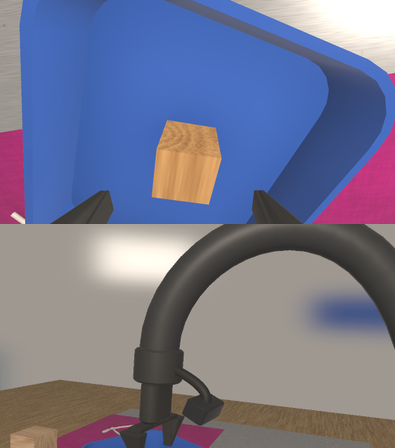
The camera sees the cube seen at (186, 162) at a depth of 9.5 centimeters.
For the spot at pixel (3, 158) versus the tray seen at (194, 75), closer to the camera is the tray seen at (194, 75).
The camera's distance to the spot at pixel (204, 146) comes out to 10.1 centimeters.
